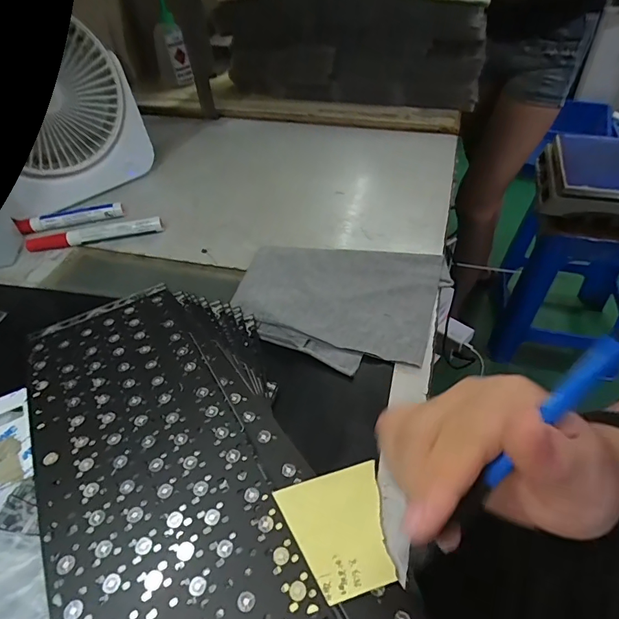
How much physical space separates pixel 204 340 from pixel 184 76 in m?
0.67

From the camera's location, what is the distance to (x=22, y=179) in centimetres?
48.0

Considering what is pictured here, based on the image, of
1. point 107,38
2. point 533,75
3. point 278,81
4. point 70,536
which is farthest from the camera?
point 533,75

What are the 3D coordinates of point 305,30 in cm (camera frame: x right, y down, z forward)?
(-0.6, -42.6, 65.0)

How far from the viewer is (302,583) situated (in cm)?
22.6

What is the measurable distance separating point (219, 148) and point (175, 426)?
0.44 metres

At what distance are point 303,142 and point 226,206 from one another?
0.624 feet

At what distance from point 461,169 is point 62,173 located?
3.773ft

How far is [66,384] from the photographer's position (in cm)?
32.6

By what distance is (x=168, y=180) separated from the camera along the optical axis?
56.8cm

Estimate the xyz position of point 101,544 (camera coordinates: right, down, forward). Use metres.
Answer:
(-0.115, 0.130, 0.239)

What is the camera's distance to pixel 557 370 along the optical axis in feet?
4.22

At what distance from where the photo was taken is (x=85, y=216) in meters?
0.49

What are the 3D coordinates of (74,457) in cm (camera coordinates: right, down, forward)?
(-15.1, 9.5, 27.8)

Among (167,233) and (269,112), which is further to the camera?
(269,112)

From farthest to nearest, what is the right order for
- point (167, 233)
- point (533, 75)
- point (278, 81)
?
point (533, 75) > point (278, 81) > point (167, 233)

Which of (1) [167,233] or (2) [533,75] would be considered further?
(2) [533,75]

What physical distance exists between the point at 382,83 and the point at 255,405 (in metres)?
0.62

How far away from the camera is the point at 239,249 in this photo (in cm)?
44.9

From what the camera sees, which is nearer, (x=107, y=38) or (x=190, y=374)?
(x=190, y=374)

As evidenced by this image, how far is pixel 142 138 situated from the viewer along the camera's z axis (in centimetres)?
54.5

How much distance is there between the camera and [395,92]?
2.347 feet

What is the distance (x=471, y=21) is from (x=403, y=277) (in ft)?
1.52
